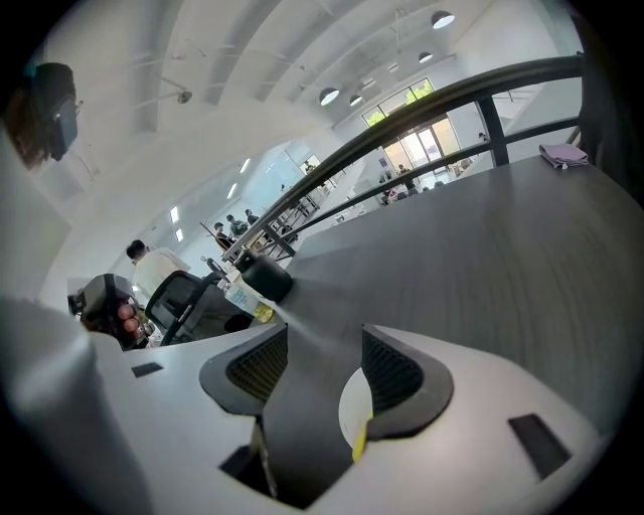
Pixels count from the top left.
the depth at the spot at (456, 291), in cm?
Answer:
22.2
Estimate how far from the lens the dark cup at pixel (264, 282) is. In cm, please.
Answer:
53.7
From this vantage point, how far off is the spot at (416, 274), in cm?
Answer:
30.7
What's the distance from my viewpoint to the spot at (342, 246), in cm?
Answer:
58.5
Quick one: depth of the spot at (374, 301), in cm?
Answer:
33.2
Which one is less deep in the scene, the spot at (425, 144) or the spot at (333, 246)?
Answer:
spot at (333, 246)
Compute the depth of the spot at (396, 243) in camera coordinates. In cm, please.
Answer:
40.8
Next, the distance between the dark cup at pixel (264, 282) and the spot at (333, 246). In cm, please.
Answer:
30.6
